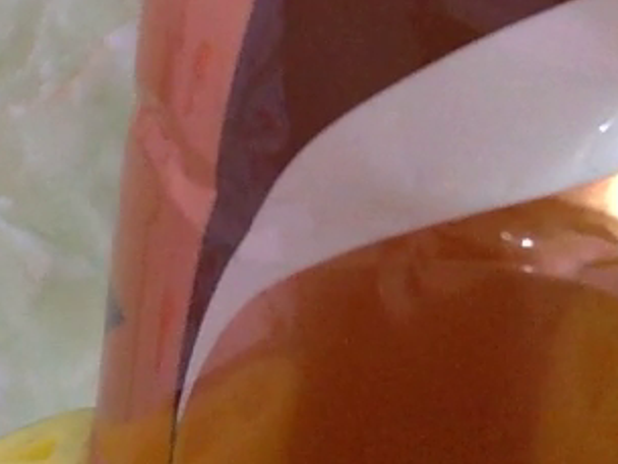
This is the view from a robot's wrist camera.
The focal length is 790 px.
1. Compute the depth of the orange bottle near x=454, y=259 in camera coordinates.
59 millimeters
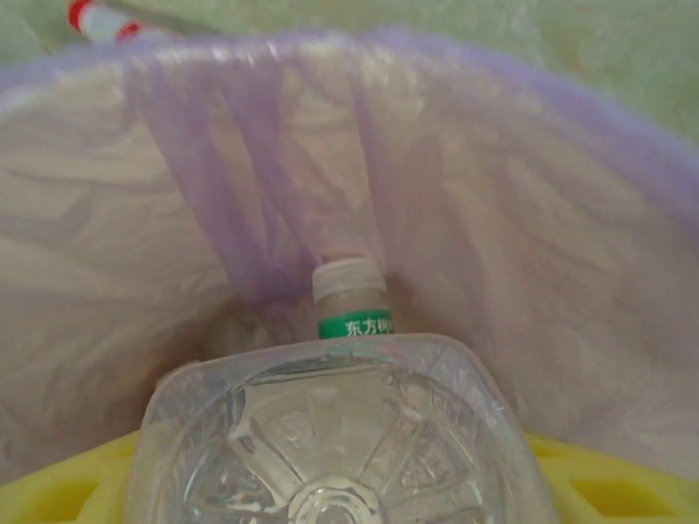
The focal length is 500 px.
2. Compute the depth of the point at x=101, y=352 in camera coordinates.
232 millimeters
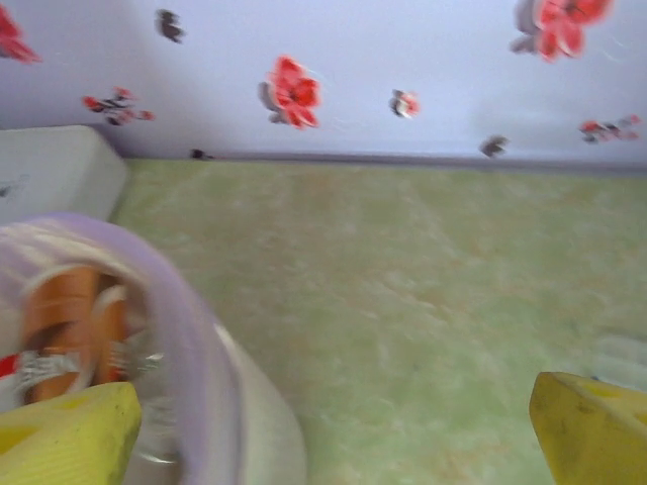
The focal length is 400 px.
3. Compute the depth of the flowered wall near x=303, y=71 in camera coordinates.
516 millimeters
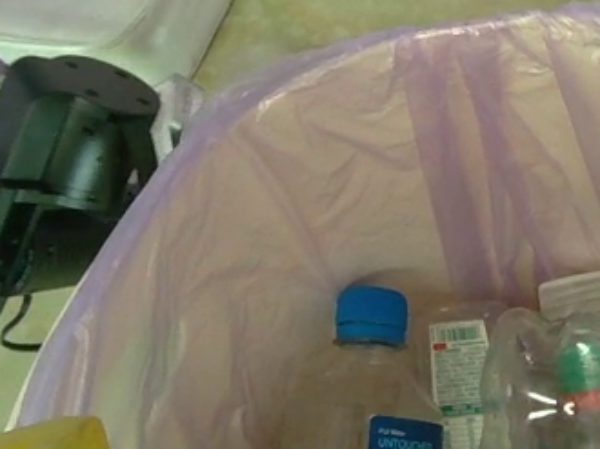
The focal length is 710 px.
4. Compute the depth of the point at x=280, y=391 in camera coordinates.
318 millimeters
